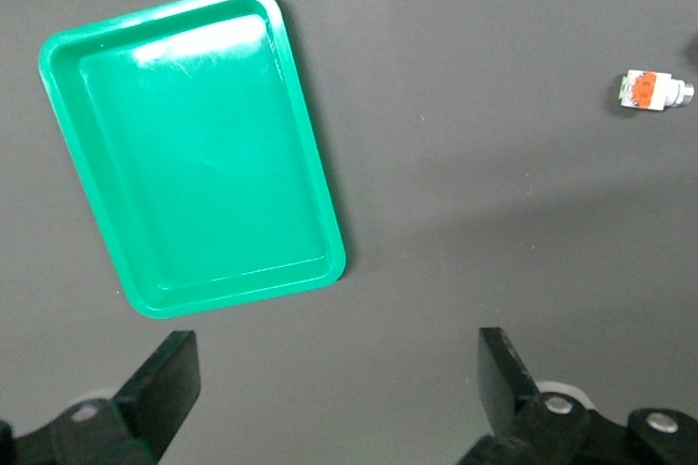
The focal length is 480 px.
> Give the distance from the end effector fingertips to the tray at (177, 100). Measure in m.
roughly 0.441 meters
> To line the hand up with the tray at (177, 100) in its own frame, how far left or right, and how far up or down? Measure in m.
left 0.203 meters, up 0.117 meters
